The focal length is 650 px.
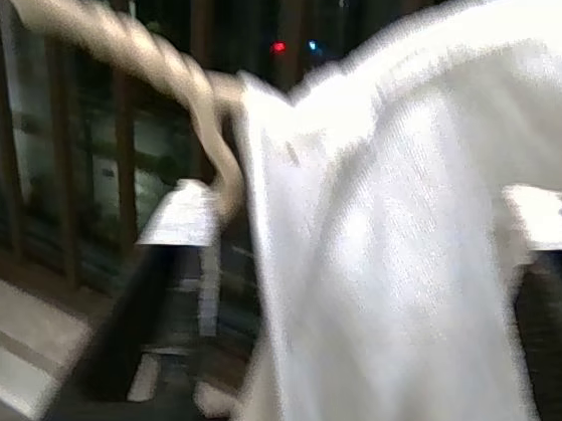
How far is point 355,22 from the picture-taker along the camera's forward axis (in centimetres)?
73.7

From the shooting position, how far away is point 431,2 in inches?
27.03

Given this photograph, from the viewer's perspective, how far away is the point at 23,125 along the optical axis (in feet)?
3.55

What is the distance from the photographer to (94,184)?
1042mm

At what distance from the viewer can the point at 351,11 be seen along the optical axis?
0.73 m

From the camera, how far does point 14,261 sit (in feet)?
3.80

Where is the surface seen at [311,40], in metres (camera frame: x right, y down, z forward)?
(0.036, -0.198, 0.769)

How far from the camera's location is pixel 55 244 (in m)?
1.13

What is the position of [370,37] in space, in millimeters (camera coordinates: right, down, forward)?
(101, -194, 737)

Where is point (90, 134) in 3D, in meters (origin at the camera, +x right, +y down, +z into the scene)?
(-0.290, -0.116, 1.009)

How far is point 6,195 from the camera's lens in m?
1.15

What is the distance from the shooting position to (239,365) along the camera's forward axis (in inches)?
38.48
